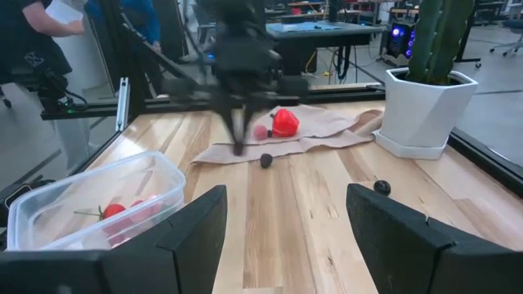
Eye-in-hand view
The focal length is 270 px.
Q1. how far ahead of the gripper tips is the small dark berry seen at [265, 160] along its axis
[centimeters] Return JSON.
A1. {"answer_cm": 35.5}

